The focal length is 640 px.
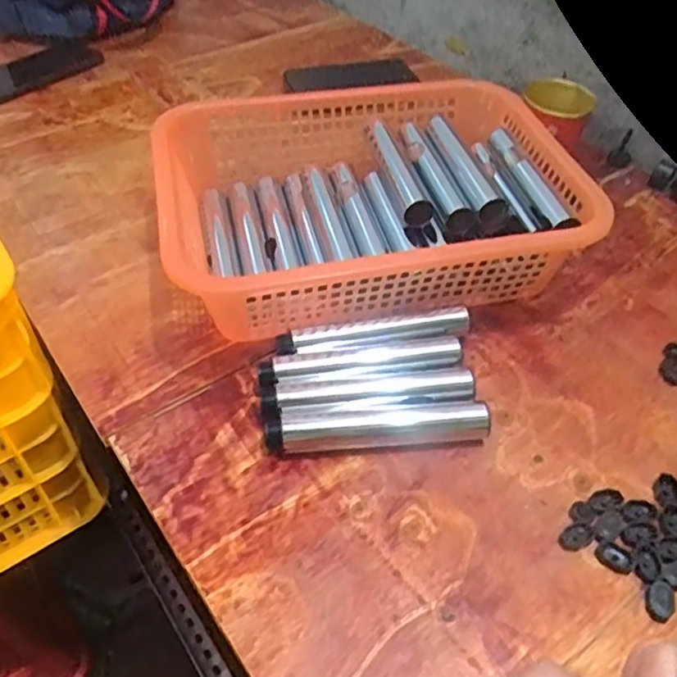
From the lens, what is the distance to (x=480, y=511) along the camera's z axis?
0.409 metres

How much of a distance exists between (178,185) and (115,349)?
141 mm

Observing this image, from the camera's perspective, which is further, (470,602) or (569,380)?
(569,380)

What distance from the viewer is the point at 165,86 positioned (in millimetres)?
760

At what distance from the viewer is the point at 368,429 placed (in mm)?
438

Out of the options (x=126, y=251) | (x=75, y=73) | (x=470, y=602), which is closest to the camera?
(x=470, y=602)

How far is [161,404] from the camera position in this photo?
462 millimetres

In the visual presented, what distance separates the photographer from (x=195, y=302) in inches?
20.91

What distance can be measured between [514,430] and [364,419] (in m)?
0.107

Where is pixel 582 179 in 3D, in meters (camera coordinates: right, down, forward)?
(0.200, -0.131, 0.522)

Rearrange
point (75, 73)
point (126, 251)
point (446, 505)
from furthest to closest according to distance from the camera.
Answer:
1. point (75, 73)
2. point (126, 251)
3. point (446, 505)

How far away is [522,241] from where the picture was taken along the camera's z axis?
47.0 cm

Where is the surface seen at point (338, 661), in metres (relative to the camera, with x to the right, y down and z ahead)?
(0.000, 0.174, 0.345)

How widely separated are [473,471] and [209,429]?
184 mm

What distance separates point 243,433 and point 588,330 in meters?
0.289

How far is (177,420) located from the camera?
452mm

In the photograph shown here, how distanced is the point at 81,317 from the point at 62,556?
58.9 cm

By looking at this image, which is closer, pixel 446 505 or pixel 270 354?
pixel 446 505

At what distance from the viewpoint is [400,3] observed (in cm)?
85.4

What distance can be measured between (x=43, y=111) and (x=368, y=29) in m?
0.439

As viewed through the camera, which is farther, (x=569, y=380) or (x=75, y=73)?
(x=75, y=73)

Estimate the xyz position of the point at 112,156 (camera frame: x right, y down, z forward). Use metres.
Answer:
(-0.238, -0.192, 0.672)

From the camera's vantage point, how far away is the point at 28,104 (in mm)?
717
